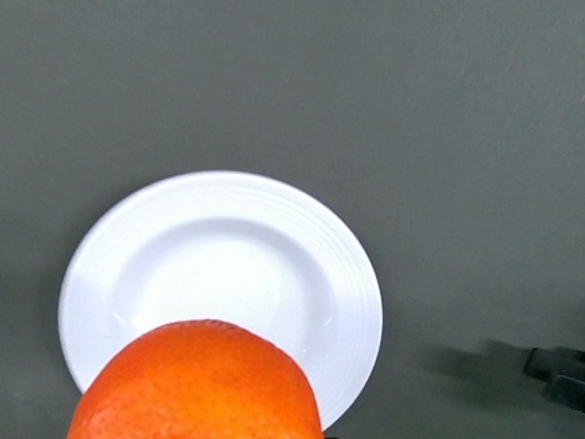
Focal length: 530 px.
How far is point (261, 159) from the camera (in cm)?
35.5
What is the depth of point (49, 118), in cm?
34.2
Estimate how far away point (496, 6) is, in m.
0.324
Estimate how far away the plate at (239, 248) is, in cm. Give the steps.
True size ≈ 21.2 cm
Edge pixels: (69, 266), (381, 315)
Size in the image = √((381 − 69)² + (315 − 266)²) = 316 px
Distance = focal length × true size ÷ size in the image = 530 × 21.2 ÷ 316 = 35.6 cm
